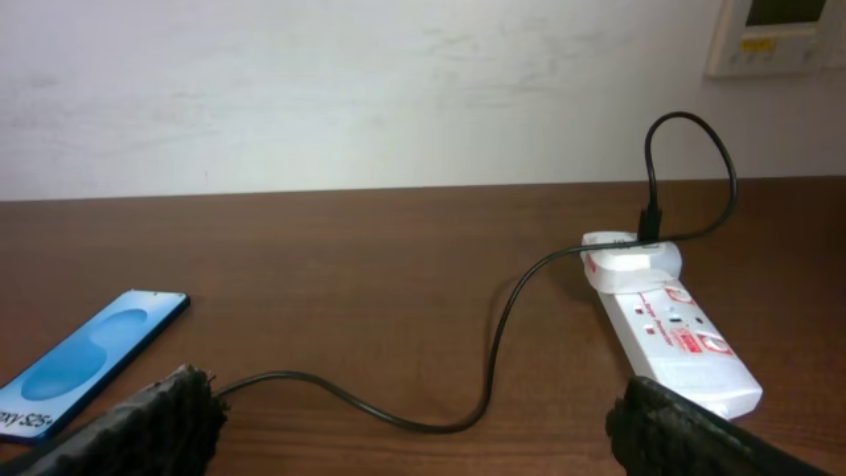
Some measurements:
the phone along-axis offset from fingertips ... 0.168 meters
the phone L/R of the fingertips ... Left
